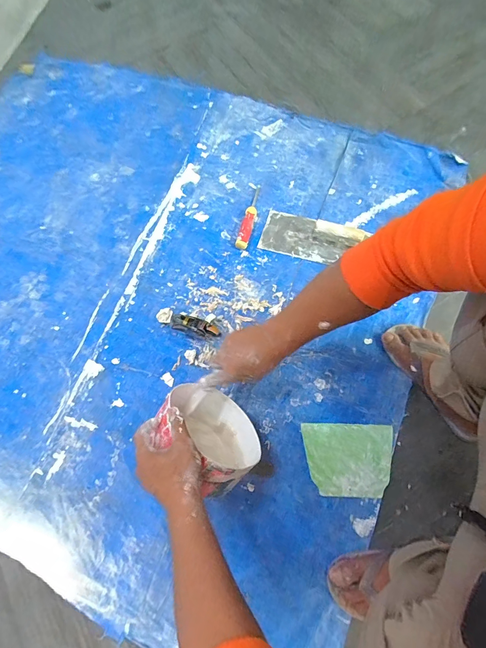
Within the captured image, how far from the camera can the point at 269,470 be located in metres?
0.616

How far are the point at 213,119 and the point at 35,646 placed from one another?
1159 millimetres

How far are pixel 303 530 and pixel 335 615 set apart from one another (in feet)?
0.423

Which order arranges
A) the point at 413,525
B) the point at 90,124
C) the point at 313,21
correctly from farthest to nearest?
1. the point at 313,21
2. the point at 90,124
3. the point at 413,525

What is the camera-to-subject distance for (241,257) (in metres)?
0.754

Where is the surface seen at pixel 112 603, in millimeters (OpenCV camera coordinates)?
(-221, 474, 556)

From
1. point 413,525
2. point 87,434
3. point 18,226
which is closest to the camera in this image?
point 413,525

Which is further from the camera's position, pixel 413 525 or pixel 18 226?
pixel 18 226

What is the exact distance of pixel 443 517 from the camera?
577 mm

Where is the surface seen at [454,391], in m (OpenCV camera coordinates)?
(0.341, 0.108, 0.528)

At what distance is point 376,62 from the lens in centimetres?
91.6

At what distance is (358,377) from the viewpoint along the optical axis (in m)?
0.656

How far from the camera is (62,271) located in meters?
0.760

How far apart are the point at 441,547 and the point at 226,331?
19.67 inches

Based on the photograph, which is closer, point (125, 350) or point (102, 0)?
point (125, 350)

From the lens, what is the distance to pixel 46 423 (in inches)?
26.00

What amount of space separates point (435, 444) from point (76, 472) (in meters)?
0.689

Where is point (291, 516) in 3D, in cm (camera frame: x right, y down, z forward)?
(8.7, 34.8, 59.2)

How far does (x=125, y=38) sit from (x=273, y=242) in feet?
2.819

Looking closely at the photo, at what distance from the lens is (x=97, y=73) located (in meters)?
0.945

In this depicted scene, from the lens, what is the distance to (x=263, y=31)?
97.5 centimetres

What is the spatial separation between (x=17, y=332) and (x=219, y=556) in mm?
638

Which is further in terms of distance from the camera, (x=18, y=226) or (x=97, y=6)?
(x=97, y=6)
